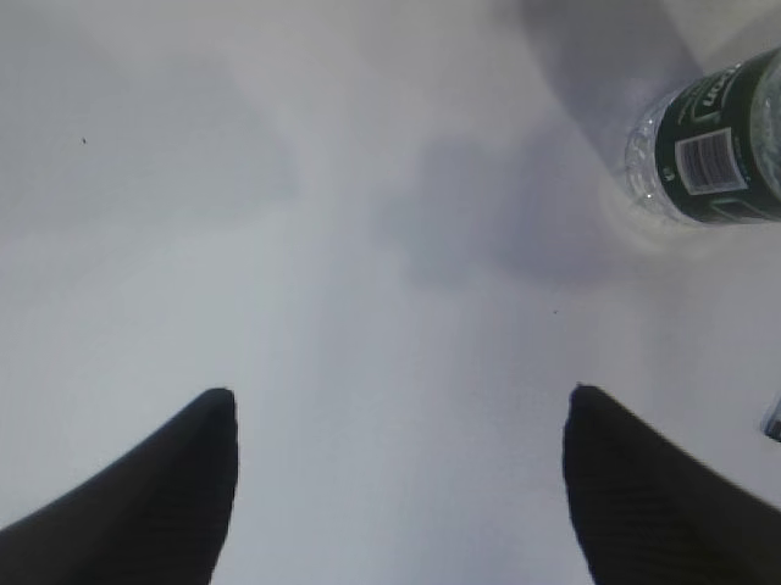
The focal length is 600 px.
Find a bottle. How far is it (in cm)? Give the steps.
Pixel: (703, 149)
Edge pixels: (703, 78), (703, 224)
Span in pixels = 224 - 78 = 146 px
True span ~ 5.5 cm
Depth = focal length * true span / span in pixels = 600 * 5.5 / 146 = 22.6 cm
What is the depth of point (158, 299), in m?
0.24
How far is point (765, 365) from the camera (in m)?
0.28
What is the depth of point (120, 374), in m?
0.24
